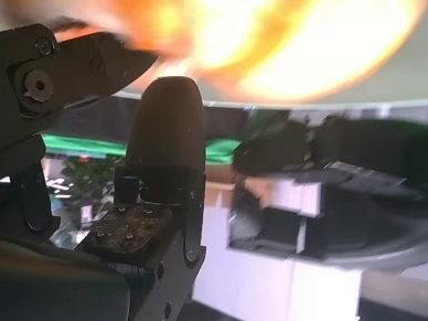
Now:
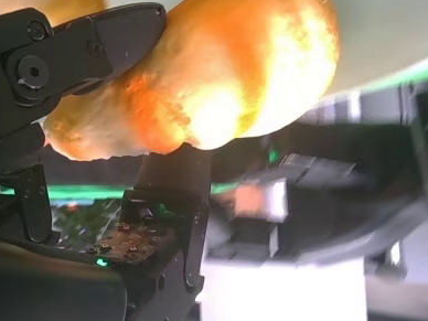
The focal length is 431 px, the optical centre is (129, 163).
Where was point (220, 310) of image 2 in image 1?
[214, 277]
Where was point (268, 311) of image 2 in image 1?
[261, 285]
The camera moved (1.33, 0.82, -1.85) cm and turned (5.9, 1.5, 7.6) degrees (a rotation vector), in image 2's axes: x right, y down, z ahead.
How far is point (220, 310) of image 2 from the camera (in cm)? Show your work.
Match in image 1: (214, 277)
Lens distortion: small
Without the rotation = (214, 277) rotated by (-5.9, -1.5, -7.6) degrees = (223, 313)
Disparity in x = 223 - 220 = 3 px, too small to triangulate
Depth by eye ≈ 253.8 cm
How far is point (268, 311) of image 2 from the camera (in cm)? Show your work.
Match in image 1: (261, 285)
Lens distortion: small
Without the rotation = (261, 285) rotated by (-5.9, -1.5, -7.6) degrees = (271, 315)
Disparity in y = 315 - 311 = 4 px, too small to triangulate
Depth by eye ≈ 228.9 cm
